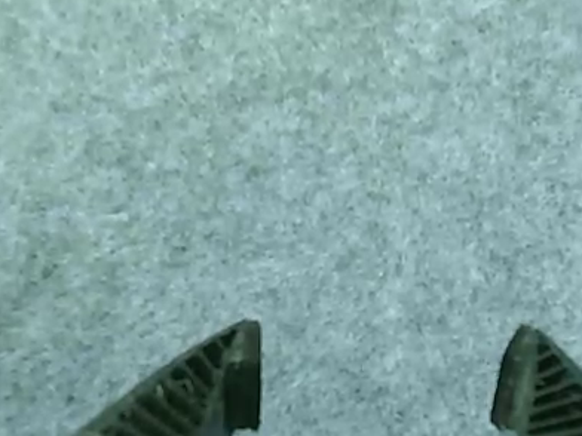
**Is the surface at (561, 157) less than 7 cm out from the lens? Return a boolean.**
false

**What distance separates the surface at (327, 356) from the camera?**
14.5 cm

**Please compute the straight-line distance between the surface at (561, 157) and the surface at (327, 356).**
7.7 cm

**Work out how far the surface at (305, 160) is from the camera's viewpoint.**
15.6 cm

